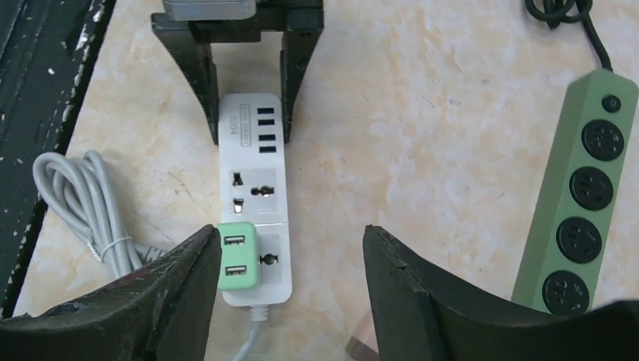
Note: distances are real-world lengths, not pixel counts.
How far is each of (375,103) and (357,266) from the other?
0.141 meters

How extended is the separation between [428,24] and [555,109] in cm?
14.0

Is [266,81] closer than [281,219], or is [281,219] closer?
[281,219]

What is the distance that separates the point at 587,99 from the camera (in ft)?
1.150

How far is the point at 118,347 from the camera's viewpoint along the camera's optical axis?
0.222ft

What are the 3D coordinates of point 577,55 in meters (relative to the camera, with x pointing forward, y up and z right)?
(0.393, 0.120, 0.247)

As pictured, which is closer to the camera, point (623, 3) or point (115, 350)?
point (115, 350)

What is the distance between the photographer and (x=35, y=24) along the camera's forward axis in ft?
1.078

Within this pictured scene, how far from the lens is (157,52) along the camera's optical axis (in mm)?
340

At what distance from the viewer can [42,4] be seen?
0.333 metres

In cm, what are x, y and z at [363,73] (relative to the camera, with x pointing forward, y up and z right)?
(36.0, 9.5, 3.9)

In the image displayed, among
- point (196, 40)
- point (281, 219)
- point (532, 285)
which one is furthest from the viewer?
point (532, 285)

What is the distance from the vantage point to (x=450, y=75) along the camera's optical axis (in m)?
0.370

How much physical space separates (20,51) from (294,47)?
0.246 m

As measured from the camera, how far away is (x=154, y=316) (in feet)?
0.277

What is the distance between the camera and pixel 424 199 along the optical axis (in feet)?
1.120

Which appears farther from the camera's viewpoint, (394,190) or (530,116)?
(530,116)

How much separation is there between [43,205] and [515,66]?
423 mm

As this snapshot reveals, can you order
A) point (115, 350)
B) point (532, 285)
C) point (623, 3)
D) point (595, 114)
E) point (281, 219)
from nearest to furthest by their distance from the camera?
point (115, 350) < point (281, 219) < point (532, 285) < point (595, 114) < point (623, 3)

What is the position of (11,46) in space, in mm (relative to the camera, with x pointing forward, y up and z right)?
(322, 112, -255)

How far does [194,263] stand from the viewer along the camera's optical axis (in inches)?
4.60

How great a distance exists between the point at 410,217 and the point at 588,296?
14.3cm

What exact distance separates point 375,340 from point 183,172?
0.195m
